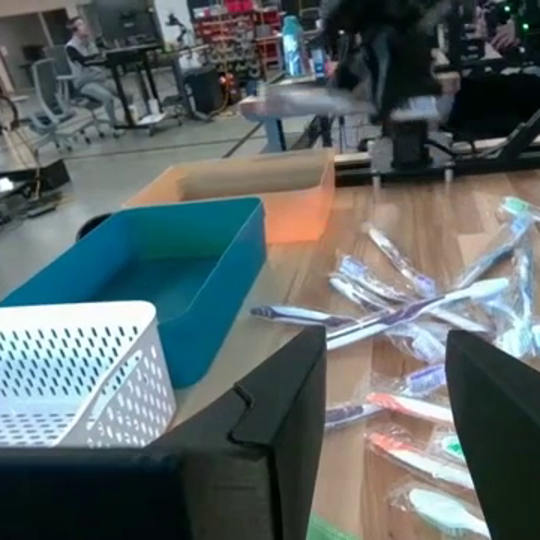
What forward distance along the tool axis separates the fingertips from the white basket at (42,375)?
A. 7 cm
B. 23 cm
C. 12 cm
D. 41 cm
B

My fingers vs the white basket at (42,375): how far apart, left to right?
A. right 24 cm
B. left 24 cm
B

